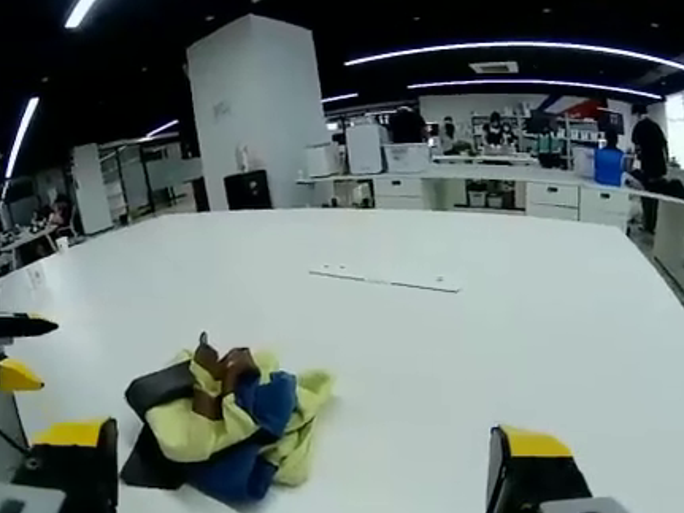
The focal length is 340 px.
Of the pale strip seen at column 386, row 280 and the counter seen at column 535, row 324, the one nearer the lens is the counter.
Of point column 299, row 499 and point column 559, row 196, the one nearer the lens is point column 299, row 499.
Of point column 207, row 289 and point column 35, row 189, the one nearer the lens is point column 207, row 289.
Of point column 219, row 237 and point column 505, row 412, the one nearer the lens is point column 505, row 412.
